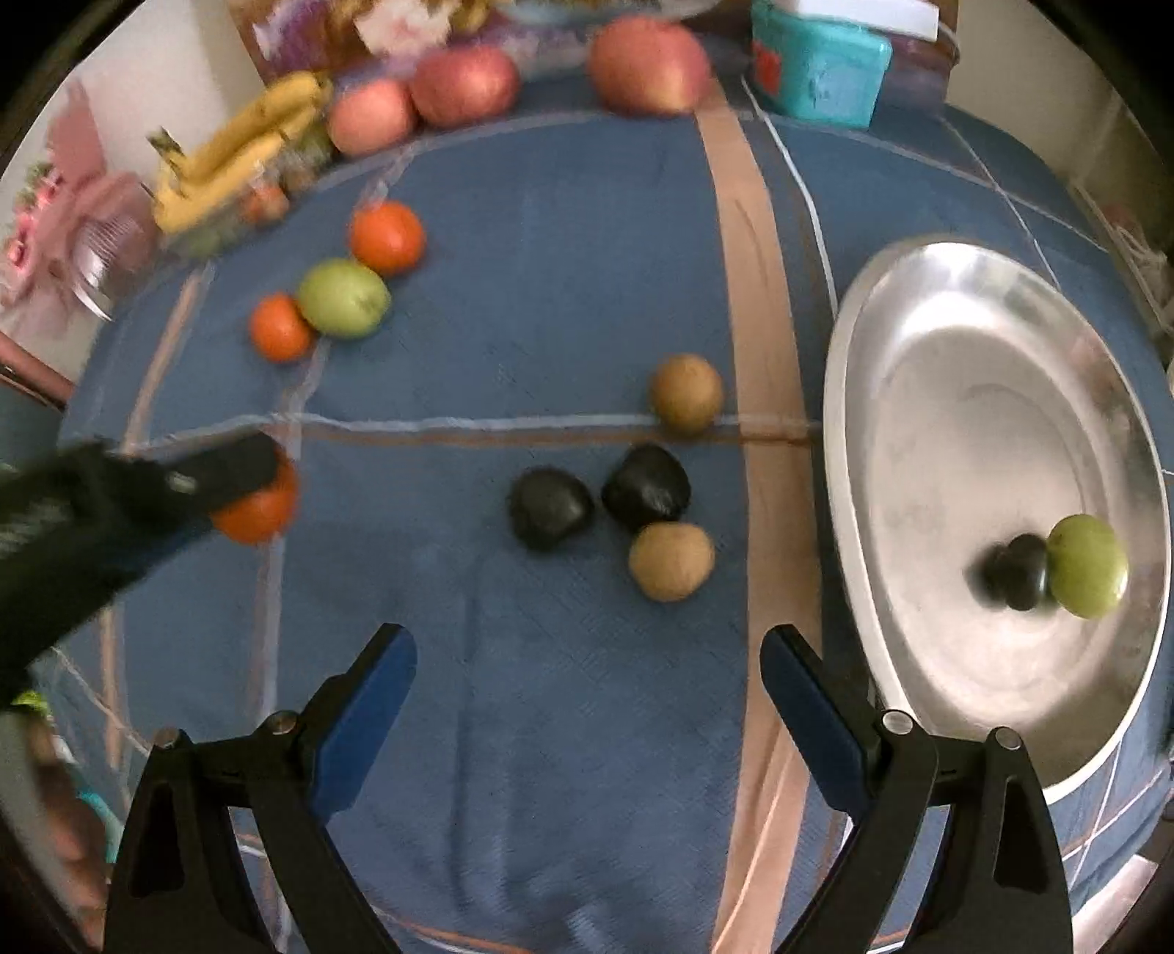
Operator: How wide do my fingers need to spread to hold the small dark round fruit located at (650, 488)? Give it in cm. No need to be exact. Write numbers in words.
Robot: two centimetres
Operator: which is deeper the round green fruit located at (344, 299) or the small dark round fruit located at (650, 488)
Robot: the round green fruit
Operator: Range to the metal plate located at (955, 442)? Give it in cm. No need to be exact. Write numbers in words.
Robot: thirteen centimetres
